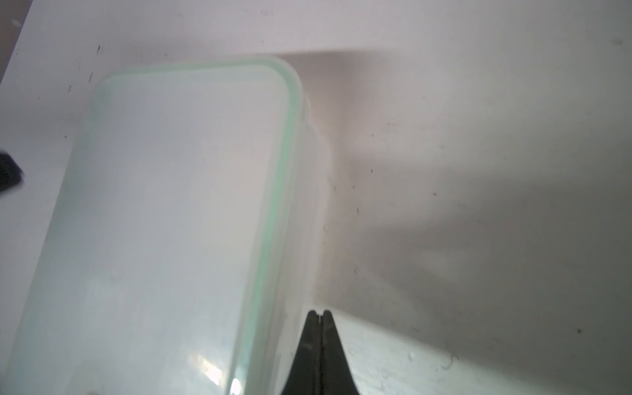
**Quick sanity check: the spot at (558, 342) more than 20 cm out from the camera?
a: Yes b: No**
b: No

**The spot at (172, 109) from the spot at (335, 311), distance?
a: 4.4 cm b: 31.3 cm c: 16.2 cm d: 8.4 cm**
c: 16.2 cm

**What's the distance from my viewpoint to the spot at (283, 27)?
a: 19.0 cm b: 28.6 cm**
a: 19.0 cm

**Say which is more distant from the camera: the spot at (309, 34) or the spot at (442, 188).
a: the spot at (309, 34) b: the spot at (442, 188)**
a: the spot at (309, 34)

